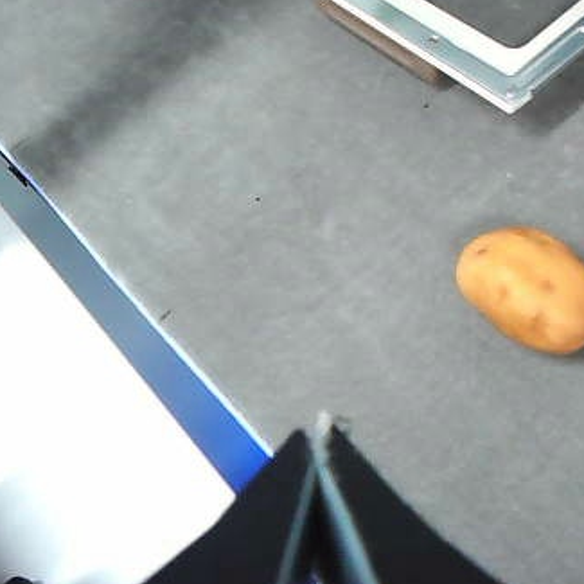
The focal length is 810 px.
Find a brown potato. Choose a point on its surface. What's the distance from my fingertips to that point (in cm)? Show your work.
Where the fingertips would meet: pixel (318, 448), depth ≈ 13.4 cm
Brown potato: pixel (518, 275), depth ≈ 46.4 cm
Forward = object depth − fingertip depth = 46.4 − 13.4 = 33.0 cm
Right of the fingertips ≈ 11.4 cm
Down from the fingertips ≈ -3.5 cm
Straight-line distance = √(forward² + right² + down²) = √(33.0² + 11.4² + (-3.5)²) = 35.1 cm
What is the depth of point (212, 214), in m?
0.590
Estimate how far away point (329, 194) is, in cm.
58.1
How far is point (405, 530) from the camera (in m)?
0.095
